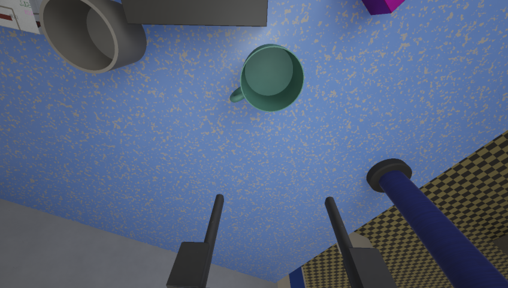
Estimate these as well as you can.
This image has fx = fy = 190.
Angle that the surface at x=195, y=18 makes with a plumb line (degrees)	90 deg
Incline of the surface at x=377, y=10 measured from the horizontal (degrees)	90 deg
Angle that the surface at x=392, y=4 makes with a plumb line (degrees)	90 deg
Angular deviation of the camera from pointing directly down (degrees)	32 deg
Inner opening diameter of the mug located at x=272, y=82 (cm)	9 centimetres
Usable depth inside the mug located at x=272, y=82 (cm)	7 centimetres
